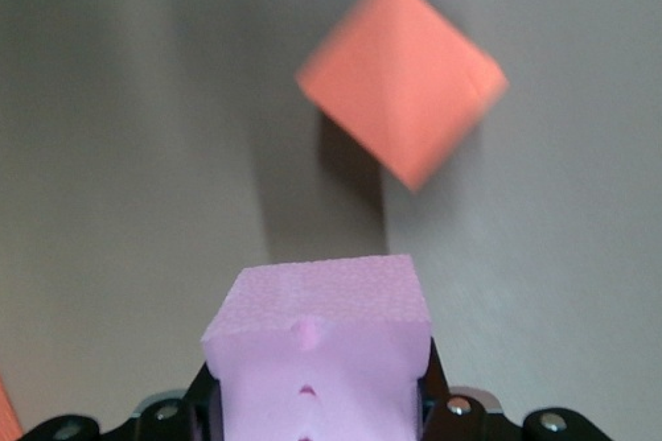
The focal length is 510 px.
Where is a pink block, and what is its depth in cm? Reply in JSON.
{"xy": [317, 346], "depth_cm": 13.2}
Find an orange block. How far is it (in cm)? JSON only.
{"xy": [397, 75], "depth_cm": 20.8}
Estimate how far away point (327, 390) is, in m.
0.133
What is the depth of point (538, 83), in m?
0.258
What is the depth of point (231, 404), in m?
0.133
